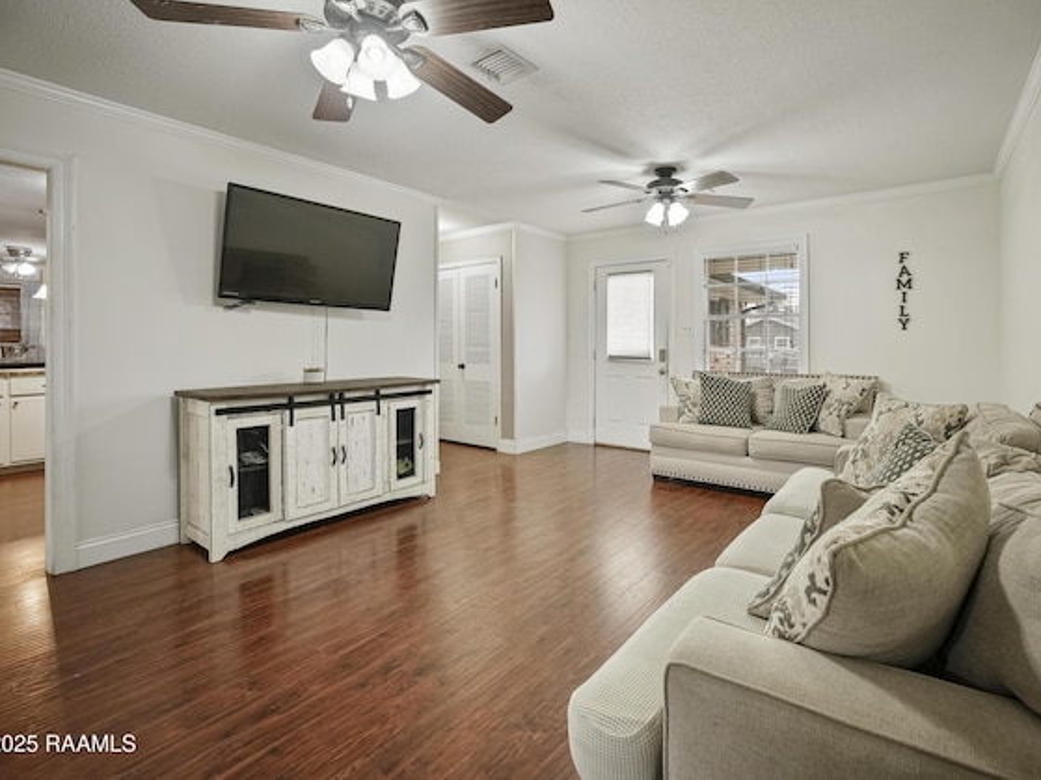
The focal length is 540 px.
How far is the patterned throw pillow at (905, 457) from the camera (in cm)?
182.7
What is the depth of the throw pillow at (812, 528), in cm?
127.1
